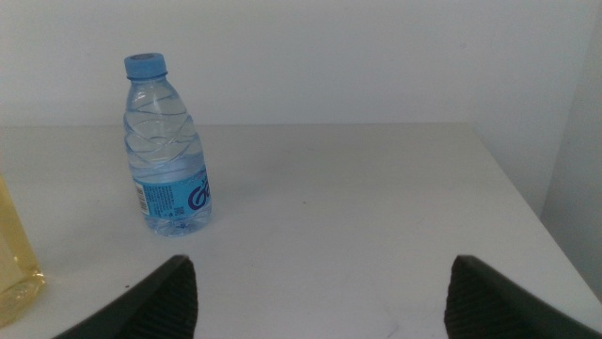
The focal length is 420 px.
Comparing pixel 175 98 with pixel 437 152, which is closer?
pixel 175 98

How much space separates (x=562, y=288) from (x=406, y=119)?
35.9 cm

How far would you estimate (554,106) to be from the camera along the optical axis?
62.0 centimetres

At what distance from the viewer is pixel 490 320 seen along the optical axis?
0.094m

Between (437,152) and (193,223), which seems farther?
(437,152)

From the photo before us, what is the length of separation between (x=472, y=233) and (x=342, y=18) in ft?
1.097

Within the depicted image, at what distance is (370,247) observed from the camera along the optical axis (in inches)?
15.09

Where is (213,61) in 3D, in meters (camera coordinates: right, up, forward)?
(-0.125, 0.155, 0.615)

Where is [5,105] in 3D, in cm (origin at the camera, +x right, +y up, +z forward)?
(-46.3, 9.9, 66.8)

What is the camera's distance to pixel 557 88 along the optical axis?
1.990 feet

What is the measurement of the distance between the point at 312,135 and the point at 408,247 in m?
0.272

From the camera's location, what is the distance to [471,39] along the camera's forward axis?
581 millimetres

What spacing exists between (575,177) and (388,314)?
0.450m

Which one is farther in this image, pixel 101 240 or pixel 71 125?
pixel 71 125

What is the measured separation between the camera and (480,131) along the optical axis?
2.113 ft

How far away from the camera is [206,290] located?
0.342m

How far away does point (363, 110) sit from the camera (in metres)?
0.640
